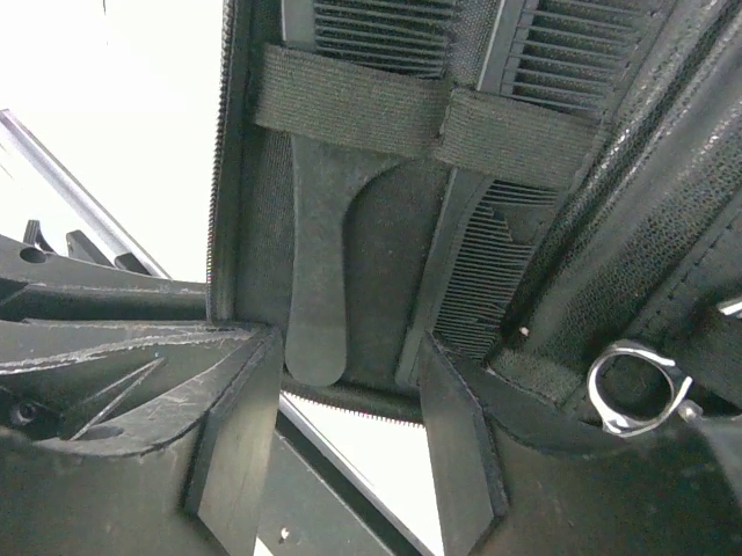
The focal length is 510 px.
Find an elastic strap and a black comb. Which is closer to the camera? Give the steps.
Elastic strap: pixel (370, 110), depth ≈ 12.3 cm
Black comb: pixel (317, 291), depth ≈ 15.8 cm
Comparison: 12.3 < 15.8
Answer: elastic strap
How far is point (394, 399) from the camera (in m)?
0.18
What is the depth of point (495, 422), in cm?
9.5
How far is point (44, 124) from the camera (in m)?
0.39
